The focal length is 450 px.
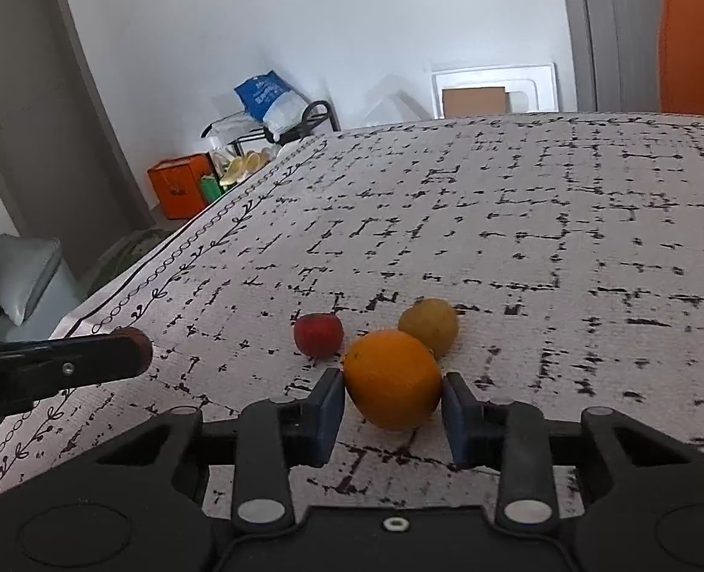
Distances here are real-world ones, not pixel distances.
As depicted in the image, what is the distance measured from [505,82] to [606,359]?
155.4 centimetres

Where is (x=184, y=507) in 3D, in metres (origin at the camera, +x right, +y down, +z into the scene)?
(-0.025, 0.032, 0.057)

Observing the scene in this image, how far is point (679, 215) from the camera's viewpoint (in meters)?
0.217

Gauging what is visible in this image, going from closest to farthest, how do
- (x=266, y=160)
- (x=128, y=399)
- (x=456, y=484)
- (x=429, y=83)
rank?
1. (x=456, y=484)
2. (x=128, y=399)
3. (x=429, y=83)
4. (x=266, y=160)

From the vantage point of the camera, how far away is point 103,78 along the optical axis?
7.270 feet

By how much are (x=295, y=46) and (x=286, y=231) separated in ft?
5.618

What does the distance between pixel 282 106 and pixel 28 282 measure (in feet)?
3.910

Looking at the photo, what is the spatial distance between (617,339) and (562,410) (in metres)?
0.046

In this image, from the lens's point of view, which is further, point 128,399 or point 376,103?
point 376,103

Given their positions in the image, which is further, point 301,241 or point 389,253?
point 301,241

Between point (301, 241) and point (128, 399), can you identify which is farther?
point (301, 241)

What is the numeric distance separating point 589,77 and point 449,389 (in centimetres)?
160.2

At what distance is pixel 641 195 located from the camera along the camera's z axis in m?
0.244

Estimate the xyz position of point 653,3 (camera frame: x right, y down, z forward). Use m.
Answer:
(0.956, -0.923, 1.021)

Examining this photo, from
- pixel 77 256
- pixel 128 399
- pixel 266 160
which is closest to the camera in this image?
pixel 128 399

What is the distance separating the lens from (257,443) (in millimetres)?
79

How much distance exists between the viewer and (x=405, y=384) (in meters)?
0.128

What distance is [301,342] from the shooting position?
21.5 cm

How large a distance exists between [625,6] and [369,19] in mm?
951

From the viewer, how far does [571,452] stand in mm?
82

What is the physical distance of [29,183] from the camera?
1.981 meters

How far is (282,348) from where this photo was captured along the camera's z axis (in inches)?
9.29

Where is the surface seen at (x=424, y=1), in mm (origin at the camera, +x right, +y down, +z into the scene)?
(240, -1029, 1401)
